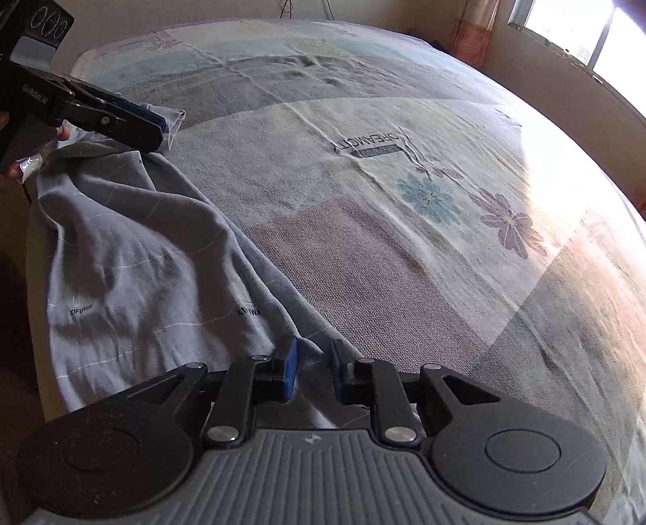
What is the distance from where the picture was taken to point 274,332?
15.5 cm

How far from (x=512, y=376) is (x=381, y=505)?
195 mm

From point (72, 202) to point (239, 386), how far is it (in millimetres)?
211

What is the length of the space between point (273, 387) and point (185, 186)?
0.189 m

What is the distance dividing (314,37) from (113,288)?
2.800 feet

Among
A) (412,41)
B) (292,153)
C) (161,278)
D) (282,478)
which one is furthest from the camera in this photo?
(412,41)

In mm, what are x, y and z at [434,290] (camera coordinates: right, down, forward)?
(90, 9, 210)

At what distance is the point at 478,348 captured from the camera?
7.31 inches

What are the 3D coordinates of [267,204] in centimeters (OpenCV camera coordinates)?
(-3.5, -5.8, 23.2)

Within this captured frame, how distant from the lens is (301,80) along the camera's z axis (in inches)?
15.72

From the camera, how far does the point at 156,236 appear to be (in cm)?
18.9

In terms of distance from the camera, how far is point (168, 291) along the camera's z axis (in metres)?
0.170

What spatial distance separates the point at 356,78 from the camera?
0.449m

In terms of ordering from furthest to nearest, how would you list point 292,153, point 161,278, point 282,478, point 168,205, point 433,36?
point 433,36 > point 292,153 > point 168,205 > point 161,278 > point 282,478

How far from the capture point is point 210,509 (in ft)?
0.119

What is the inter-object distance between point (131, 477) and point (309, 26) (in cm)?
118.3

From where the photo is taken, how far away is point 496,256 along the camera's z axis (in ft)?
0.804

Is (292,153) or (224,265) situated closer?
(224,265)

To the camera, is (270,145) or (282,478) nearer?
(282,478)

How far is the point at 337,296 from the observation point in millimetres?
193

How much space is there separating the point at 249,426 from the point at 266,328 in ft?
0.327

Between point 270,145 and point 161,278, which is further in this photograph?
point 270,145

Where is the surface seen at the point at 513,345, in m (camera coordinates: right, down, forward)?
(0.156, 0.053, 0.190)
